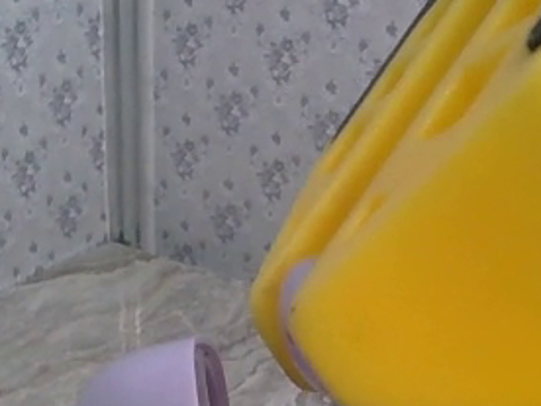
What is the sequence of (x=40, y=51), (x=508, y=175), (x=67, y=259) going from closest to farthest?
(x=508, y=175), (x=40, y=51), (x=67, y=259)

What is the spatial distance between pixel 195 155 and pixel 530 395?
2.786 ft

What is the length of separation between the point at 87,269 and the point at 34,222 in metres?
0.077

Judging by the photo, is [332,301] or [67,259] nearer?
[332,301]

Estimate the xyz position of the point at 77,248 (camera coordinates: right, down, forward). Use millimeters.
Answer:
(-224, 54, 906)

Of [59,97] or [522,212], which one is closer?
[522,212]

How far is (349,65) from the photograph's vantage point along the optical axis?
77.0 centimetres

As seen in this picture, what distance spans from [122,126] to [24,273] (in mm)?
204

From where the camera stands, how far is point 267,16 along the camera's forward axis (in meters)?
0.803

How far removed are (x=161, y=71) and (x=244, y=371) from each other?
386 mm

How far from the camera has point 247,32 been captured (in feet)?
2.693

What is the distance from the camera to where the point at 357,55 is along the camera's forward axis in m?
0.763

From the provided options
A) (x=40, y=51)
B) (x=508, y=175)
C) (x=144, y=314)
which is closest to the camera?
(x=508, y=175)

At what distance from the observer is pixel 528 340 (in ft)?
0.198

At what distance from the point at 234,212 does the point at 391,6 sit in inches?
11.64

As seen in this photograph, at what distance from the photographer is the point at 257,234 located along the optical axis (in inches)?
34.87

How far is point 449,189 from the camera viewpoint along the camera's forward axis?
0.058m

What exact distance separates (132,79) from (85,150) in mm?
96

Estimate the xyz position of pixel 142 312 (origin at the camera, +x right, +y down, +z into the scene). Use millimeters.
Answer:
(-124, 107, 745)

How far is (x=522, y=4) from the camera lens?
0.068 meters

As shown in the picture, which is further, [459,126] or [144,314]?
[144,314]

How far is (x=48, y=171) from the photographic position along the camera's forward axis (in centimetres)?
83.9

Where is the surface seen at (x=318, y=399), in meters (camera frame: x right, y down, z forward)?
(0.041, 0.165, 0.634)
